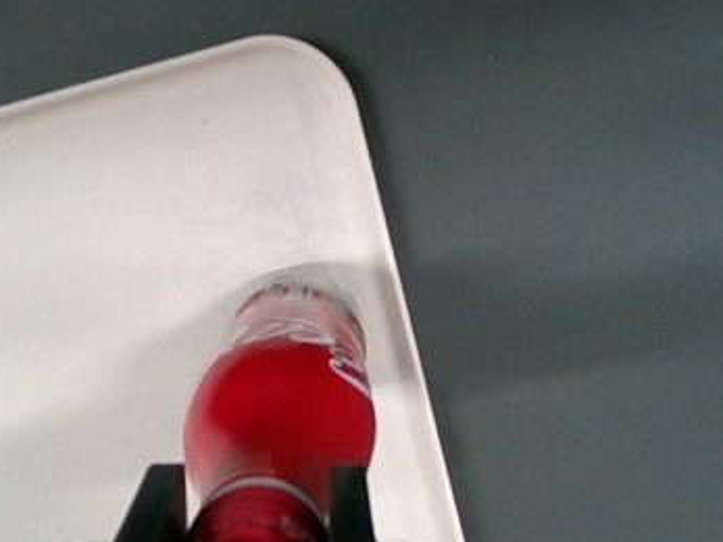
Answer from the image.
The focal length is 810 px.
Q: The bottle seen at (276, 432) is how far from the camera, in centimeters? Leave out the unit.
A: 19.1
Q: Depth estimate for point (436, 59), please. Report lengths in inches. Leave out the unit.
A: 12.3
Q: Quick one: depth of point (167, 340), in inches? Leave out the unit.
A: 13.1
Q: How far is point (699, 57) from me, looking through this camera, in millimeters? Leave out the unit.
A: 316
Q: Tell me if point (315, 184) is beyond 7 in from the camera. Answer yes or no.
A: Yes.
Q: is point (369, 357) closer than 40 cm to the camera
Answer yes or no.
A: Yes.
